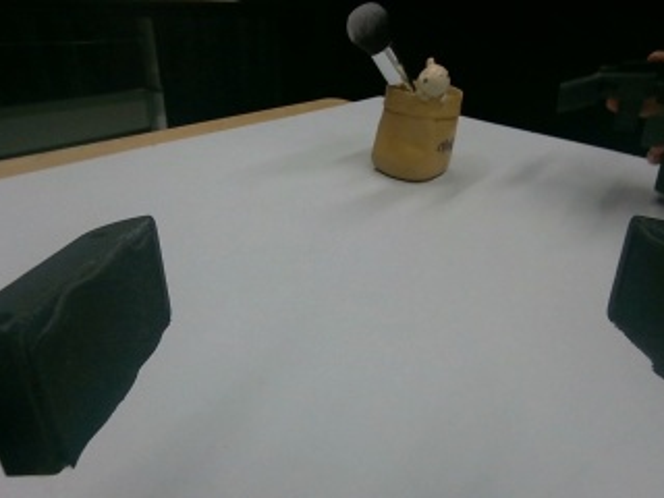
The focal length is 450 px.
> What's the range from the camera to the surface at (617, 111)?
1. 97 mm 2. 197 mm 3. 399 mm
3. 399 mm
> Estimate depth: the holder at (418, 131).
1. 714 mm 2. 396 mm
2. 396 mm
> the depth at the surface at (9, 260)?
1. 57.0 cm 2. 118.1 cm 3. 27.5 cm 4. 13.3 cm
3. 27.5 cm
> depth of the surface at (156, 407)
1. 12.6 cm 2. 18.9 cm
2. 18.9 cm
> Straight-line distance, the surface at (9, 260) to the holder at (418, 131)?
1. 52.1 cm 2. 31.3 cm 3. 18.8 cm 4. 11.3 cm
2. 31.3 cm
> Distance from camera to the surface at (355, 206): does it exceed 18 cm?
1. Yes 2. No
1. Yes
